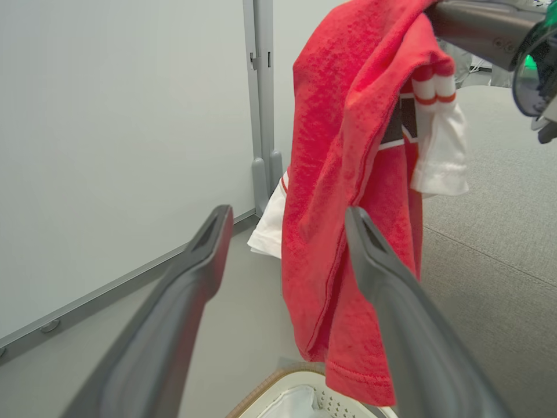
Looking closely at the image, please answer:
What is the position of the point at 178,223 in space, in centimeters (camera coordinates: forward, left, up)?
(74.9, 25.8, -4.0)

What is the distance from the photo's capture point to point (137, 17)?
1.680 feet

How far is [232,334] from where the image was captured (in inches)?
23.50

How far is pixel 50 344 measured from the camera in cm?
57.9

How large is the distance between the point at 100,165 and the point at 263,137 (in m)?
0.421

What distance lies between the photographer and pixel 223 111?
2.337ft

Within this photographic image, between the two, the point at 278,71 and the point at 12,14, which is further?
the point at 278,71

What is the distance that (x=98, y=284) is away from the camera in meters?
0.665

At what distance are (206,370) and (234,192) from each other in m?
0.466

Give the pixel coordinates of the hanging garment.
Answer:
[338,203]

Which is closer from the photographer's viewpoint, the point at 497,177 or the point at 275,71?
the point at 497,177

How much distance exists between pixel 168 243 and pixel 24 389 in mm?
404

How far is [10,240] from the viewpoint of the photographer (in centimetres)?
51.1

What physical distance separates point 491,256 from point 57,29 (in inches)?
27.87

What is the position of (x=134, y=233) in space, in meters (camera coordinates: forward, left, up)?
(0.679, 0.341, -0.059)

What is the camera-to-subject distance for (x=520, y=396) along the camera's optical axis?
322 millimetres

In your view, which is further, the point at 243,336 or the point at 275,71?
the point at 275,71

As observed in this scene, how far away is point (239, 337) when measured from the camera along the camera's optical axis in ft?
1.933
